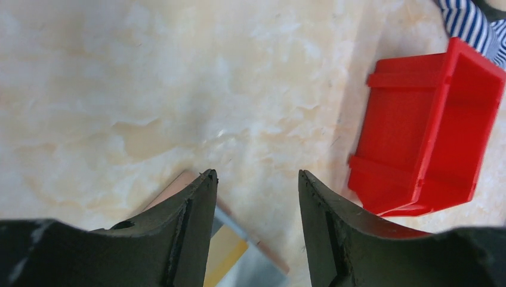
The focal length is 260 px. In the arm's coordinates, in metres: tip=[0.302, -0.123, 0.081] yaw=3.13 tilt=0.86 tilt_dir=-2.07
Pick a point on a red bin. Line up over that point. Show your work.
Red bin: pixel (436, 95)
Going straight down, the gripper lands at: (216, 156)
Offset right in the image ≈ 0.165 m
Offset up in the image ≈ 0.051 m
Image right, in the arm's axes = (cos(yaw), sin(yaw)) = (cos(3.13), sin(3.13)) = (-1.000, 0.012)
Image up, in the arm's axes = (-sin(yaw), cos(yaw)) = (-0.012, -1.000)
Move = offset right × image right + offset up × image up = 0.165 × (-1.000, 0.012) + 0.051 × (-0.012, -1.000) = (-0.166, -0.049) m
Goal = tip + move = (0.302, -0.123) + (-0.166, -0.049) = (0.136, -0.172) m
Length of the move = √((-0.166)² + (-0.049)²) = 0.173 m
Lined up to begin with (within 0.02 m)? 0.173 ≥ 0.02, so no
